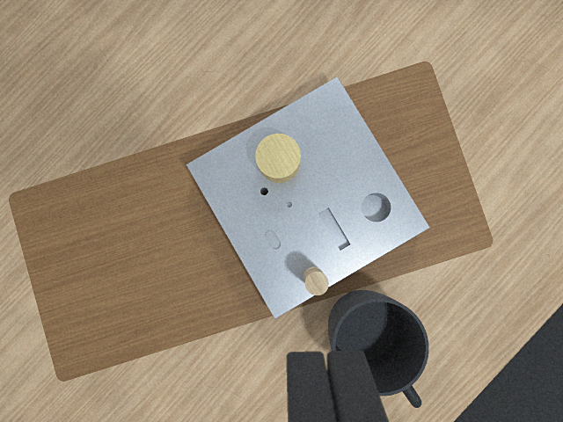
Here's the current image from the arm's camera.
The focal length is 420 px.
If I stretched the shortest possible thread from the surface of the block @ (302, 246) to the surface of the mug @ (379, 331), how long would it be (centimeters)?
Roughly 1.9 centimetres
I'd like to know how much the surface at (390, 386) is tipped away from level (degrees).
Roughly 90°
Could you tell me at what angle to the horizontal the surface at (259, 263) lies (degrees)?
Roughly 0°
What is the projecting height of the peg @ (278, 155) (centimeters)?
Roughly 3.4 centimetres
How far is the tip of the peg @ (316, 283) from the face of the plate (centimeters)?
Roughly 5.7 centimetres
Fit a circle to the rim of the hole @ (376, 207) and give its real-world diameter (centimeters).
Roughly 2.9 centimetres
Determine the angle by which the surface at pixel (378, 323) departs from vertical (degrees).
Roughly 90°
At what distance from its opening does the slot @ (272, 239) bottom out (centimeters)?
Roughly 0.4 centimetres
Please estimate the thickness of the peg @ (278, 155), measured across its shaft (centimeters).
Roughly 4.2 centimetres
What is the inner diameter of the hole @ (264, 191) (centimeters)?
Roughly 0.8 centimetres
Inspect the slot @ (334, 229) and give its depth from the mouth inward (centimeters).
Roughly 1.1 centimetres
